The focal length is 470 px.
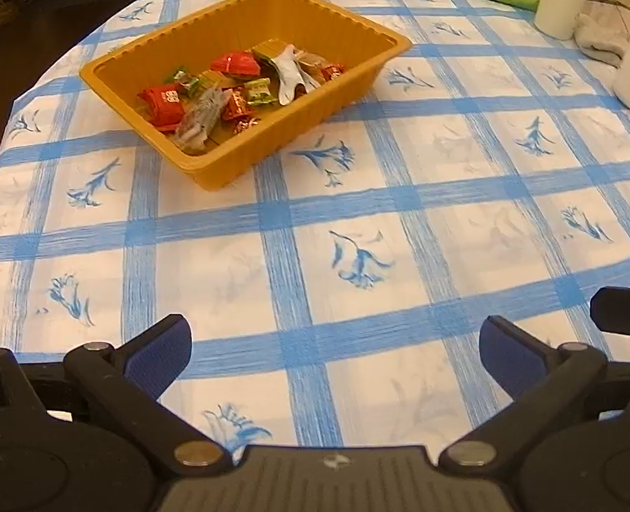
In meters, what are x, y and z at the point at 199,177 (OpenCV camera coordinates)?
(-0.094, -0.062, 0.365)

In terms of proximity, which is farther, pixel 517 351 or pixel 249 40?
pixel 249 40

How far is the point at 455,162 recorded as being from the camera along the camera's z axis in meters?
0.421

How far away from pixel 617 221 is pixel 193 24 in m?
0.487

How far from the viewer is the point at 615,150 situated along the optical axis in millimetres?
445

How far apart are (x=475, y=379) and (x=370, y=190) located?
0.603 ft

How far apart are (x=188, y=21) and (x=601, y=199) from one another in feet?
1.548

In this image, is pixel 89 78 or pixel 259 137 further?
pixel 89 78

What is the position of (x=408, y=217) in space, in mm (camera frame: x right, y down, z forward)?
(78, -31, 383)

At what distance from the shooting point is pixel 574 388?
0.243 ft

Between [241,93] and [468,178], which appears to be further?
[241,93]

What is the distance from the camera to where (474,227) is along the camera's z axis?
378 mm

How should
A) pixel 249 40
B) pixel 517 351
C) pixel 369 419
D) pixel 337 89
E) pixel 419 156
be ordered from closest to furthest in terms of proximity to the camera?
pixel 517 351, pixel 369 419, pixel 337 89, pixel 419 156, pixel 249 40

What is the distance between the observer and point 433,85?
493 mm

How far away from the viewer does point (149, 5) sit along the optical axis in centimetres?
59.9

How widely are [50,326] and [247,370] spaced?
159 mm

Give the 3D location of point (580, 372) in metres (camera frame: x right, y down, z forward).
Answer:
(0.051, 0.024, 0.079)

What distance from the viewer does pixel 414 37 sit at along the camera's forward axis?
554 millimetres

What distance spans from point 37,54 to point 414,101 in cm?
216.2

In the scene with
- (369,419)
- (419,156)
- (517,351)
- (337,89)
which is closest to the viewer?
(517,351)

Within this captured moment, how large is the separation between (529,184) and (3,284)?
484mm

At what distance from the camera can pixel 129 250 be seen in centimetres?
35.8

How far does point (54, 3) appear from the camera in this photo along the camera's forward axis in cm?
215.6
